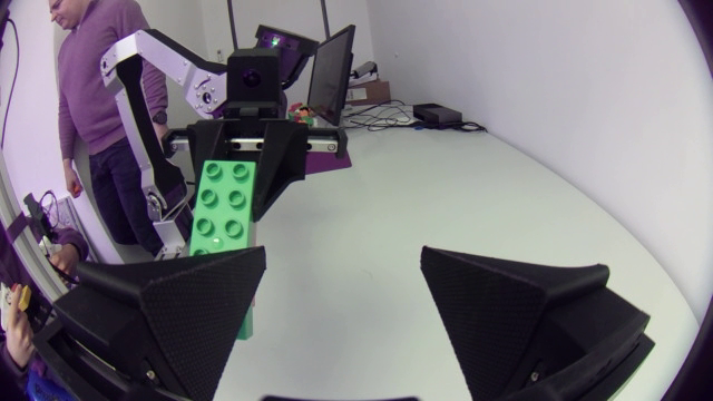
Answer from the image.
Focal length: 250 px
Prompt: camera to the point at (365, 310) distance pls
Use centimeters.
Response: 30.0 cm

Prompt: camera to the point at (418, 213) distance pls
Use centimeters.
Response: 47.2 cm

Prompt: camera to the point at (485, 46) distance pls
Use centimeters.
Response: 70.9 cm

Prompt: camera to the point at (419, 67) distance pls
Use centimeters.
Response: 137.5 cm

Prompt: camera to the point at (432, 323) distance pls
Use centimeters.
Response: 26.4 cm

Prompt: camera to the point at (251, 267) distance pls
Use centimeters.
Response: 9.9 cm

